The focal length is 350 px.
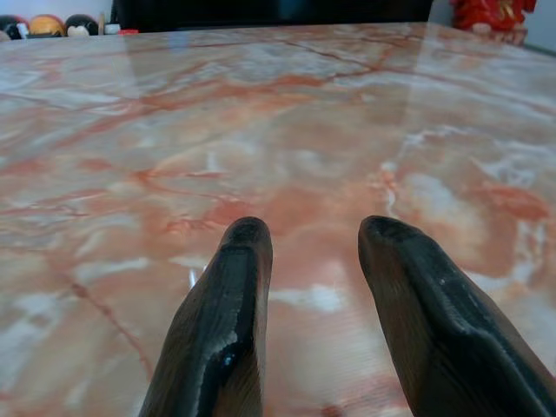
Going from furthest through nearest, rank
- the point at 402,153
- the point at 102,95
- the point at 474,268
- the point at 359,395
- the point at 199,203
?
the point at 102,95 → the point at 402,153 → the point at 199,203 → the point at 474,268 → the point at 359,395

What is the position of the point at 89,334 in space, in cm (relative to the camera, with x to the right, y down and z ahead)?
(-8.2, 5.7, 15.0)

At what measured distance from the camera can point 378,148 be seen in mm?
278

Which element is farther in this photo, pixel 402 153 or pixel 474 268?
pixel 402 153

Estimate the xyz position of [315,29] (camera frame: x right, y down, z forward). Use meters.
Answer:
(0.072, -0.333, 0.669)

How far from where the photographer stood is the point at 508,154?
272 mm

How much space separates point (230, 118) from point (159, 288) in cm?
19.5

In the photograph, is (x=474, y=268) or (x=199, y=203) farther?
(x=199, y=203)

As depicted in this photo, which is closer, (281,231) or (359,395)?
(359,395)

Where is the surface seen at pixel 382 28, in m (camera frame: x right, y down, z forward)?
(0.206, -0.346, 0.687)

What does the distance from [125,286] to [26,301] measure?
0.04 m

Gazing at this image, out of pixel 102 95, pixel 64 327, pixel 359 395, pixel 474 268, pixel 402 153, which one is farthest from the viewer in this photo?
pixel 102 95

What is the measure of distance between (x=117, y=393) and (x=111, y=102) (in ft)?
1.01

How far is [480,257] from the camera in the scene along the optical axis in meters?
0.18

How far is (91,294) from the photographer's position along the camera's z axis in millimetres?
167

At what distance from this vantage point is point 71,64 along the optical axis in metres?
0.47

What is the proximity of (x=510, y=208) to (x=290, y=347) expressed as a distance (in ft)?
0.55

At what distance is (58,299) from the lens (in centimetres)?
16.5

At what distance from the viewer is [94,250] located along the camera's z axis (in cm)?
19.0

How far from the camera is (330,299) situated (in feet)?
0.53

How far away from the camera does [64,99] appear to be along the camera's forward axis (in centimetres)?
36.7

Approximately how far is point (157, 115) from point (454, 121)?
27.8 cm
